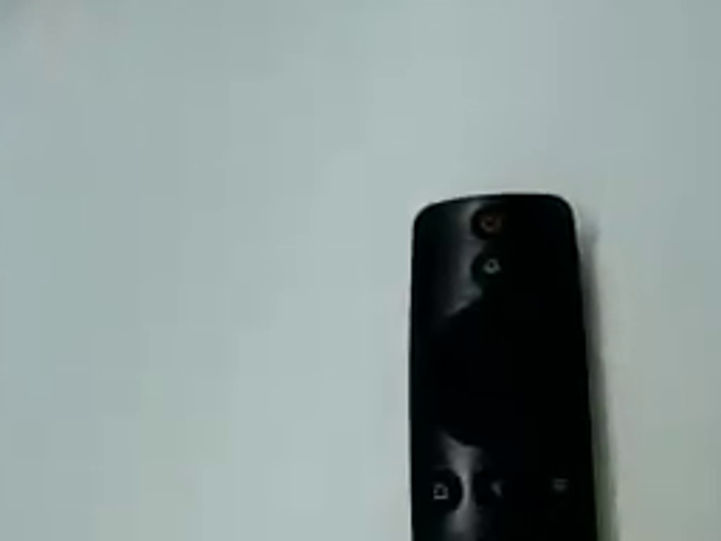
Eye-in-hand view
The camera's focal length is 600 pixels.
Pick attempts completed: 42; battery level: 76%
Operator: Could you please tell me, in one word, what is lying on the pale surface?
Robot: Remote
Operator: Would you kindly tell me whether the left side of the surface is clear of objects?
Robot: Yes, the left side of the surface is clear.
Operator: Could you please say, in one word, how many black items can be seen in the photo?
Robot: One
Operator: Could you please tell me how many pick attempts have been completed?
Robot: 42 pick attempts have been completed.
Operator: Tell me the distance from the camera to pixel (280, 69). (Unit: inches) Answer in JSON.
Robot: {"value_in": 8.4}
Operator: I need to know which is nearer the camera, pixel (719, 285) or pixel (285, 46). Answer in JSON.
Robot: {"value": "pixel (719, 285)"}
Operator: Which is closest to the camera between the white table seen at (108, 364) and the remote seen at (502, 505)? Answer in JSON.
Robot: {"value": "remote"}
Operator: how far away is pixel (232, 131) from the camera in this shot
(Unit: inches) Answer in JSON.
Robot: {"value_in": 8.1}
